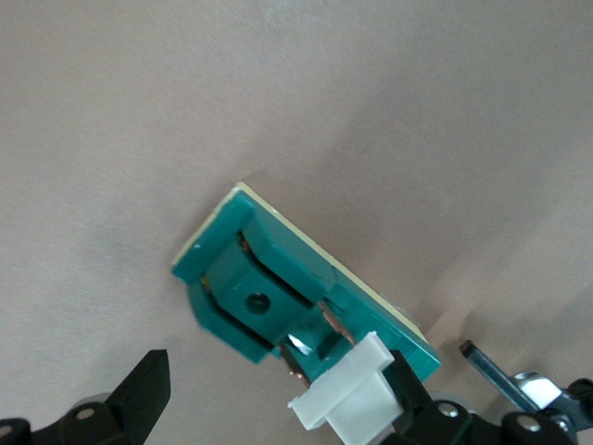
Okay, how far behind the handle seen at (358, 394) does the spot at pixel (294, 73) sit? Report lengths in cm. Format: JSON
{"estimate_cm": 2.4}
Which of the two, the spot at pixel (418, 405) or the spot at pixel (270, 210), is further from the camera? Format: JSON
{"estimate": "spot at pixel (270, 210)"}
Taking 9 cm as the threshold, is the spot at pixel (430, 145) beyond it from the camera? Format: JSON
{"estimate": true}
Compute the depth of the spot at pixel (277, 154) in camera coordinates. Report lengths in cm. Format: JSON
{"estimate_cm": 15.7}
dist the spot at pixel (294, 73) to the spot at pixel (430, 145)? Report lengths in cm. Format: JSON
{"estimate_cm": 6.9}
